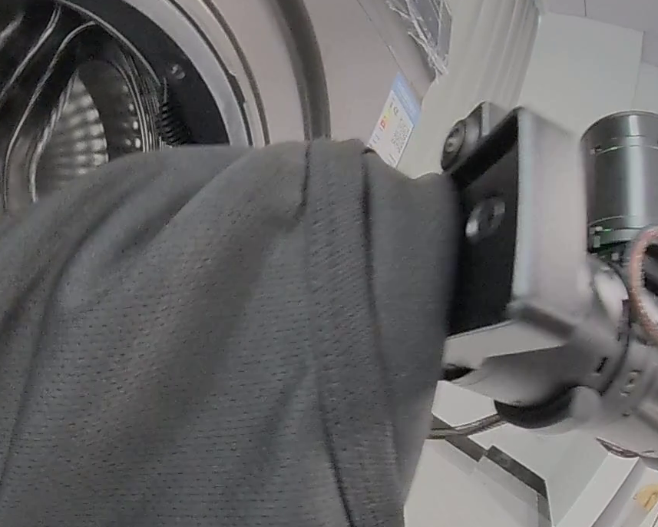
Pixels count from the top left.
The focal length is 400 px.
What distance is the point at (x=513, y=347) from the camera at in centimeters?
8.4 centimetres.

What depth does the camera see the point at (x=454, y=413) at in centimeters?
223.9 centimetres.

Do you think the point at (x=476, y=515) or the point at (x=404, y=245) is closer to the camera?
The point at (x=404, y=245).

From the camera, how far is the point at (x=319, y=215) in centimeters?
9.3 centimetres.

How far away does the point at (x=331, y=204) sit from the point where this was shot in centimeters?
9.5 centimetres.

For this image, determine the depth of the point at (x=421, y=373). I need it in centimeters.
8.8 centimetres.

